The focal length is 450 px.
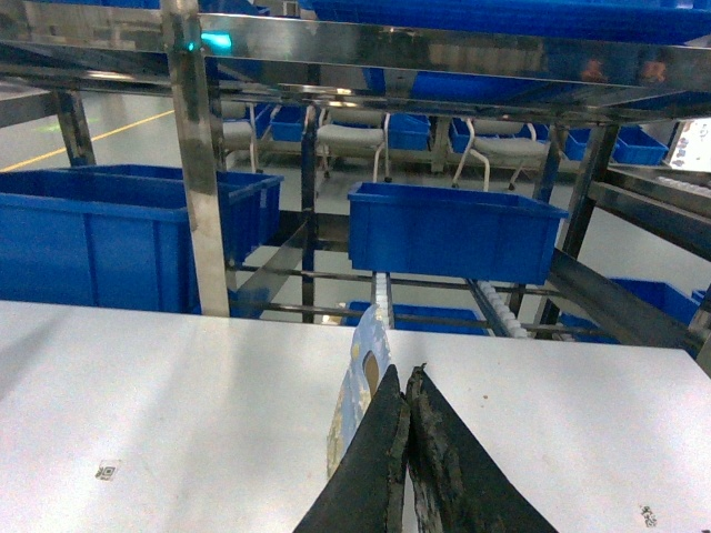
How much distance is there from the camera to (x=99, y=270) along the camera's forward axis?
2.112ft

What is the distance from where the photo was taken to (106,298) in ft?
2.162

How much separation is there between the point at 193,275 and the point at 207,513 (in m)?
0.396

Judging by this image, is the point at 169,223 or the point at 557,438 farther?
the point at 169,223

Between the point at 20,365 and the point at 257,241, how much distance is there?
637mm

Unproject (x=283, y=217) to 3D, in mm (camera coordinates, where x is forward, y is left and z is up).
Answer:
(1280, 235, 173)

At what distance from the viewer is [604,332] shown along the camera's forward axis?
85.5 cm

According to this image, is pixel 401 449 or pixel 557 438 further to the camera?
pixel 557 438

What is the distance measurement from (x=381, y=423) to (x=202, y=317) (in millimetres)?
547

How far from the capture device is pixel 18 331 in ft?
1.776

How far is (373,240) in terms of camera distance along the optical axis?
992 millimetres

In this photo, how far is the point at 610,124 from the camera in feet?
3.301

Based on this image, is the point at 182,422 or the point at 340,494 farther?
the point at 182,422

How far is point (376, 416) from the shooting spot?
0.081m

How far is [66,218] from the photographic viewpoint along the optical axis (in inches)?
24.26

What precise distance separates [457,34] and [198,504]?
0.465m

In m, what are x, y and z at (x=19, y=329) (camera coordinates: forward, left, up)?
(0.545, 0.426, -0.064)

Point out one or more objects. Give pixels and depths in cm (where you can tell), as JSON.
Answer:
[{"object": "blue bin", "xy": [456, 228]}, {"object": "table", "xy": [168, 389], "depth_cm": 47.1}]
